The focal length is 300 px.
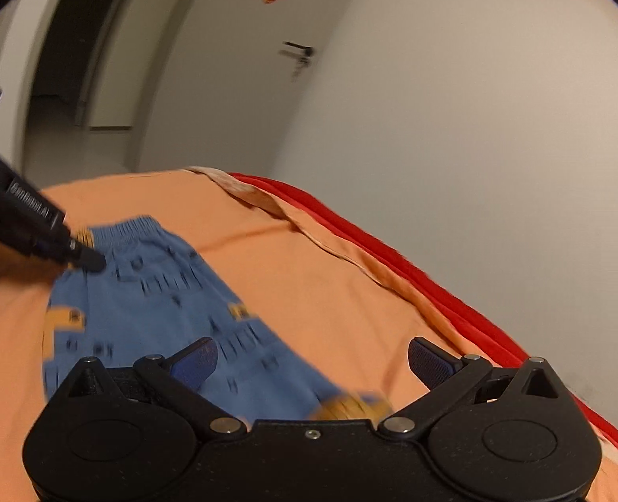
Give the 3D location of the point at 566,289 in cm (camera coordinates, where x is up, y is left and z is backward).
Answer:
(-14.8, -114.2, -92.7)

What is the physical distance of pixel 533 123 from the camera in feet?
2.888

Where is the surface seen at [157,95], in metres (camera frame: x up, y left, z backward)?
(0.859, 0.822, -1.295)

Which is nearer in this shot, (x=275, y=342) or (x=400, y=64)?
(x=275, y=342)

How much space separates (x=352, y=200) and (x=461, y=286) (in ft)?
2.093

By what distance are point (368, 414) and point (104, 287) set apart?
0.223 m

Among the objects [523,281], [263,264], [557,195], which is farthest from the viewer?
[523,281]

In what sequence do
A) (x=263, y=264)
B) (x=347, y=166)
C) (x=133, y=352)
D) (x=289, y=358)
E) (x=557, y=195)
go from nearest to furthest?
1. (x=133, y=352)
2. (x=289, y=358)
3. (x=263, y=264)
4. (x=557, y=195)
5. (x=347, y=166)

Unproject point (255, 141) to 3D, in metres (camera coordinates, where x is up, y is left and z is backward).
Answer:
(0.568, 0.277, -1.435)

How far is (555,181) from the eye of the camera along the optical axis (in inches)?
34.75

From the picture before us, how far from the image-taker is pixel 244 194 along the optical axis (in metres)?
0.438

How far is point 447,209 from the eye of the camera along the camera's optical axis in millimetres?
1154

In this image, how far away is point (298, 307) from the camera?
29.4 centimetres

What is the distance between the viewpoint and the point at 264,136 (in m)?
1.432

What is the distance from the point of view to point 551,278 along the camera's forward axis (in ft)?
3.148

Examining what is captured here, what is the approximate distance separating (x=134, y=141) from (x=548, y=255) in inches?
88.90

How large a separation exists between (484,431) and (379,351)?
24.6 centimetres

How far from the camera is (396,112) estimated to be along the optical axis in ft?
3.843

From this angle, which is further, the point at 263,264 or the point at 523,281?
the point at 523,281

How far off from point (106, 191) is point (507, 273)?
1363mm

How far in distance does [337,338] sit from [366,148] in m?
1.166

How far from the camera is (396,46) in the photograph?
1.090m

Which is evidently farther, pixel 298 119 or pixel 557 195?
pixel 298 119
